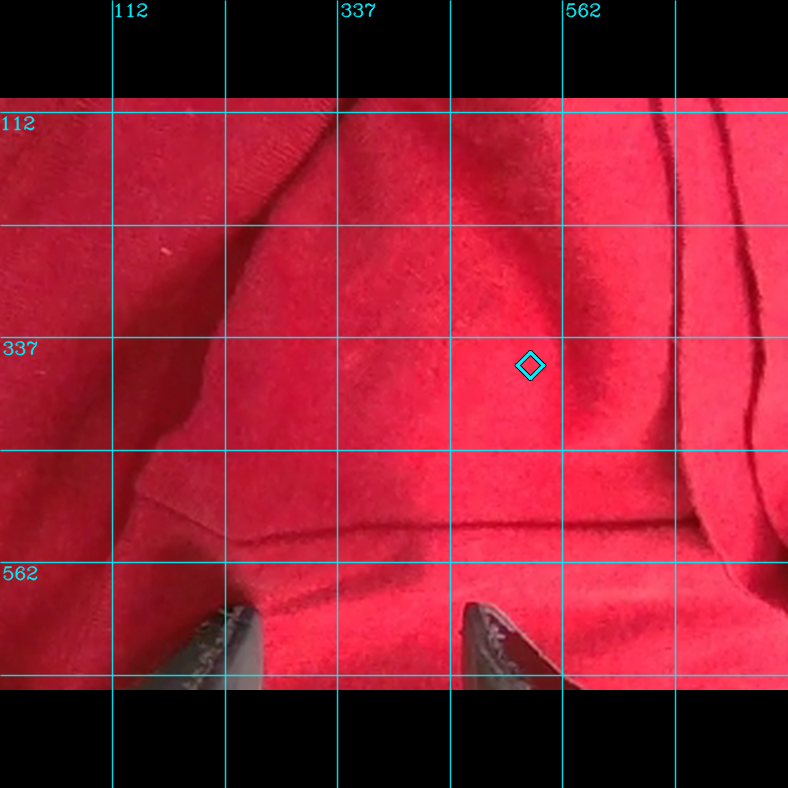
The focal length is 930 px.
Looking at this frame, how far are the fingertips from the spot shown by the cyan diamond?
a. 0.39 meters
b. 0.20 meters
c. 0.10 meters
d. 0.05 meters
d.
